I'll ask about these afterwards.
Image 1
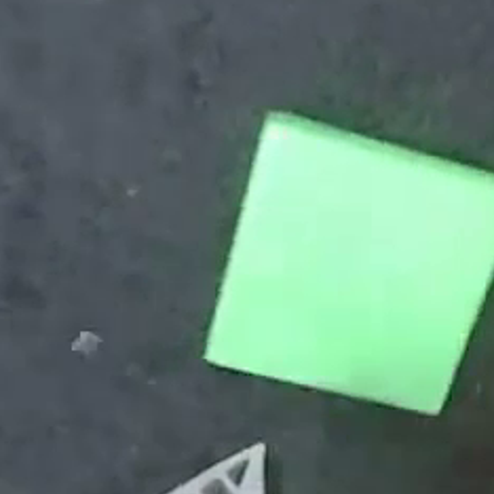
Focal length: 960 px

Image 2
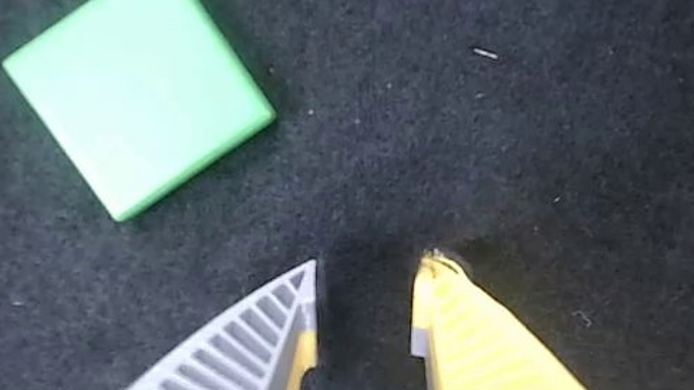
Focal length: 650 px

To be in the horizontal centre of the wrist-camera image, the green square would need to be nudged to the right.
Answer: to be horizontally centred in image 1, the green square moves left.
